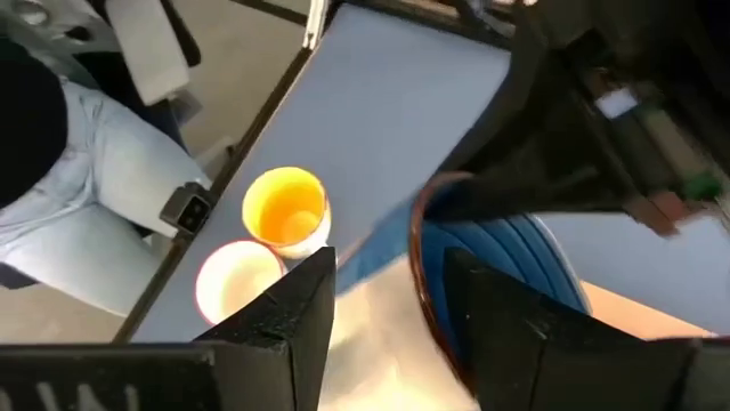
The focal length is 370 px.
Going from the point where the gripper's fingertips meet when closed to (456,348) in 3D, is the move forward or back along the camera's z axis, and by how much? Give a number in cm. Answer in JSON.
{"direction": "back", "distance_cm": 1.8}

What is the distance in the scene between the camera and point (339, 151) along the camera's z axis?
19.98 inches

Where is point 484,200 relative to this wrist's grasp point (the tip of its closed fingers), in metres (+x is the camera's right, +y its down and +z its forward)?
(0.031, -0.020, 0.018)

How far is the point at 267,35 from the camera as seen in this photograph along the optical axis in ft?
4.437

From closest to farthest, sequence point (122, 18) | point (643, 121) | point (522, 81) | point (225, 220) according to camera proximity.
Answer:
point (643, 121)
point (522, 81)
point (225, 220)
point (122, 18)

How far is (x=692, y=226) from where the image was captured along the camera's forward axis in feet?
1.463

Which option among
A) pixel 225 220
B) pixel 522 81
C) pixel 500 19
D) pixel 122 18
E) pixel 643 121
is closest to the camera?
pixel 643 121

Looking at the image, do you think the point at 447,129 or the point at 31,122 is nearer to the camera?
the point at 447,129

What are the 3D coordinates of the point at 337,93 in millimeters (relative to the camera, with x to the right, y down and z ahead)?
(-39, -163, 542)

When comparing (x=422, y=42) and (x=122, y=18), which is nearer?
(x=422, y=42)

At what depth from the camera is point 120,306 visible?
0.727 metres

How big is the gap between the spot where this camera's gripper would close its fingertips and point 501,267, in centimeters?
5.6

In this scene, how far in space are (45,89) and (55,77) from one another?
48 millimetres

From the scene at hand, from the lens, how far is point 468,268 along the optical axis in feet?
0.297

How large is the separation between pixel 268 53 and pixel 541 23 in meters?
1.367

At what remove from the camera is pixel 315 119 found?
528 mm

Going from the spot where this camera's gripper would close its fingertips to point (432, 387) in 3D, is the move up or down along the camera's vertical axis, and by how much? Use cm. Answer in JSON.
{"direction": "down", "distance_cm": 2.7}

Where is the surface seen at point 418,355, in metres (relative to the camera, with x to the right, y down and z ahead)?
(0.014, 0.038, 0.093)

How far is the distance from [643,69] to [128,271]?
838 millimetres

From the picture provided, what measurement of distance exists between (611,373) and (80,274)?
86.0cm

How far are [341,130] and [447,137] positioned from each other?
0.482 ft

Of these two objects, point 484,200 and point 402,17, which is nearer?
point 484,200

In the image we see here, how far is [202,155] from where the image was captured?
1.159m

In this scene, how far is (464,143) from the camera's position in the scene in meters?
0.137

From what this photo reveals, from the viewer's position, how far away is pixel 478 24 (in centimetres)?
55.0

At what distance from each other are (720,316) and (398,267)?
1.668 feet

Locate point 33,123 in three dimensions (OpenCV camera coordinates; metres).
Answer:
(-0.540, -0.131, 0.599)
